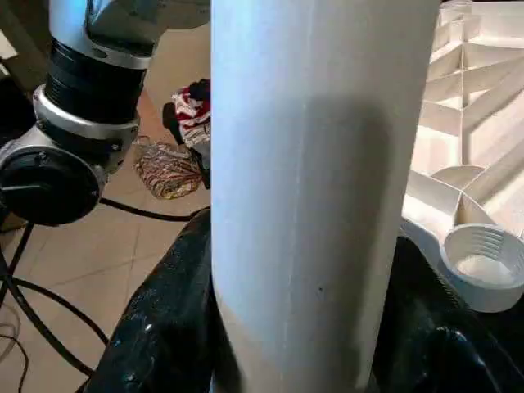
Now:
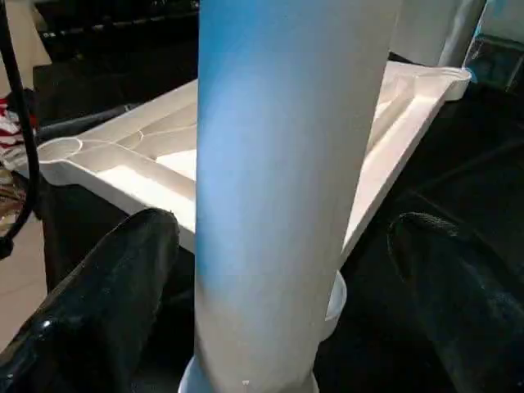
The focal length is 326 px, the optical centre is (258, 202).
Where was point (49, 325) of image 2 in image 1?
on the gripper
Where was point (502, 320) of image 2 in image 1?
on the gripper
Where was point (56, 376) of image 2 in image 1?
on the gripper
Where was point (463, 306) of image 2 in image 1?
on the gripper
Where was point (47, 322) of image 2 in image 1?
on the gripper
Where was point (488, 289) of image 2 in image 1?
on the gripper
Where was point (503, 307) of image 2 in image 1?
on the gripper
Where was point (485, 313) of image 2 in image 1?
on the gripper
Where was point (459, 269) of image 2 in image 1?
on the gripper
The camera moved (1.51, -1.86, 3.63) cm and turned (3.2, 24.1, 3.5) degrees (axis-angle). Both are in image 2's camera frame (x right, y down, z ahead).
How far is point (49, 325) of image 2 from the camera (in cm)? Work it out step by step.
In image 1: it moves with the camera, so can't triangulate
Depth ~ 4.9 cm
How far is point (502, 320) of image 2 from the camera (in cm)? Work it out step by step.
In image 1: it moves with the camera, so can't triangulate
Depth ~ 6.3 cm
